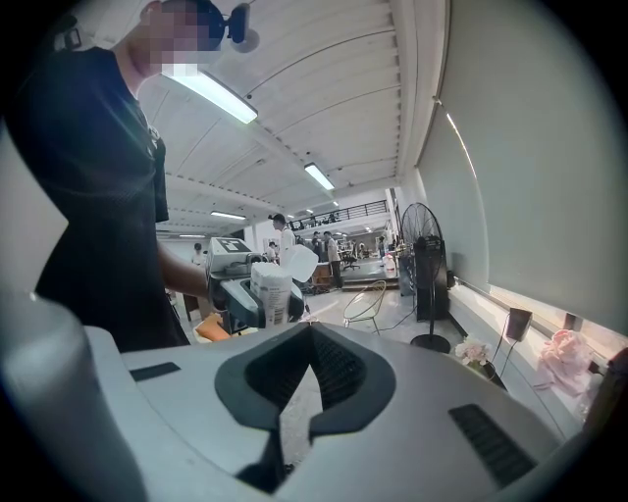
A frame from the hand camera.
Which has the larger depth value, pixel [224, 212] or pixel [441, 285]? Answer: pixel [224, 212]
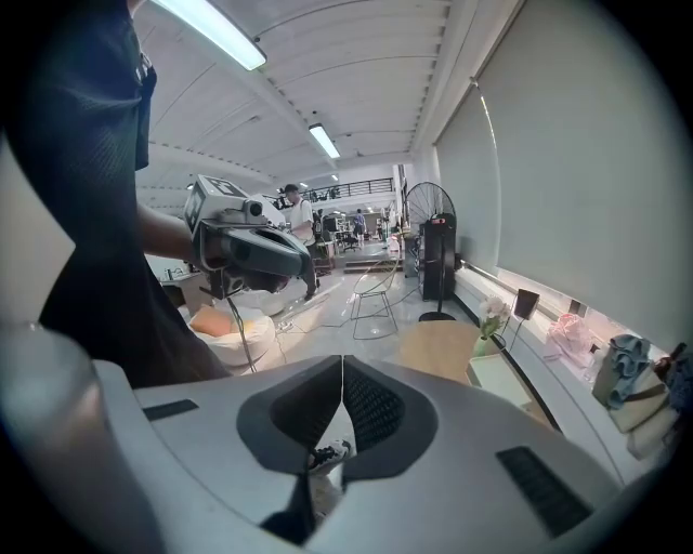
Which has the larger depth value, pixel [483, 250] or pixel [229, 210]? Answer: pixel [483, 250]
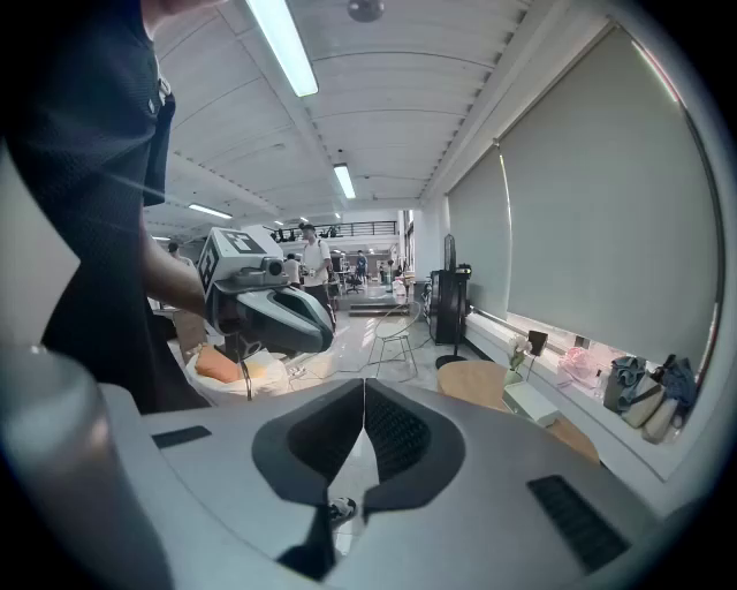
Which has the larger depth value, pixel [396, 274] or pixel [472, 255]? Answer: pixel [396, 274]
